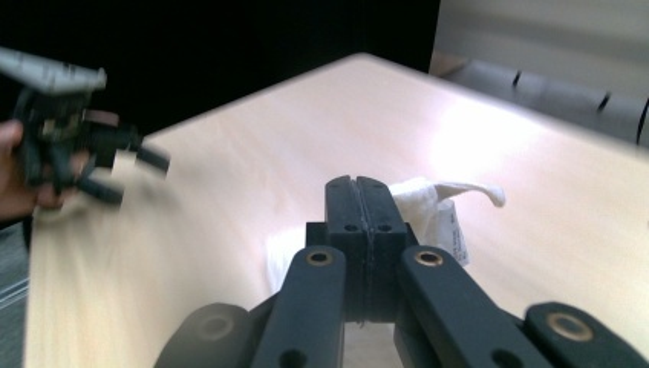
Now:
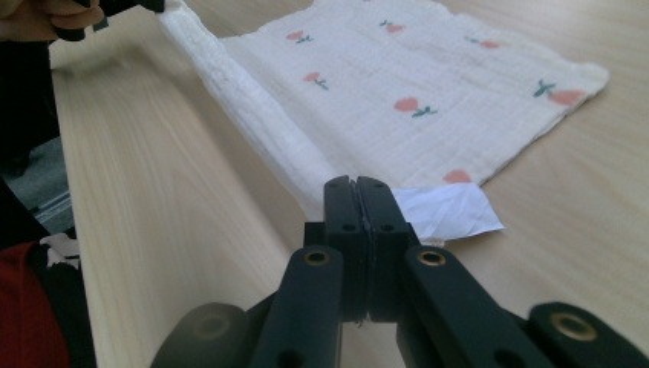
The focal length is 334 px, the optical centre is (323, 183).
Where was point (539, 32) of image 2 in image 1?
[477, 258]
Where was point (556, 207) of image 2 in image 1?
out of view
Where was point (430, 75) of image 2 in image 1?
hidden
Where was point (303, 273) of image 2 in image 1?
on the gripper
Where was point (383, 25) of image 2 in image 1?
hidden
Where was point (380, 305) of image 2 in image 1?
on the gripper
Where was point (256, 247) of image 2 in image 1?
out of view
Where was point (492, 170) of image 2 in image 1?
out of view
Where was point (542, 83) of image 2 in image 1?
hidden
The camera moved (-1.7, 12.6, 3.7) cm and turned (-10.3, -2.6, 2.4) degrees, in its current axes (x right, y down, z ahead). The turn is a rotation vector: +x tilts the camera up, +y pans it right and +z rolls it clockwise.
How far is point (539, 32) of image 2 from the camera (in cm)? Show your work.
In image 1: (477, 258)
Lens distortion: small
Without the rotation = (477, 258) rotated by (10.3, 2.6, -2.4) degrees = (494, 191)
Disparity in y = 191 - 32 = 159 px
Pixels from centre = 191 - 183 = 8 px
Depth = (focal length * move down - pixels from centre * move ahead) / disparity = (334 * 12.6 - 8 * 3.7) / 159 = (4208.4 - 29.6) / 159 = 4178.8 / 159 = 26.3 cm
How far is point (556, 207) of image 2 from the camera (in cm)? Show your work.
In image 1: out of view, so can't triangulate
Estimated depth ≈ 16.6 cm
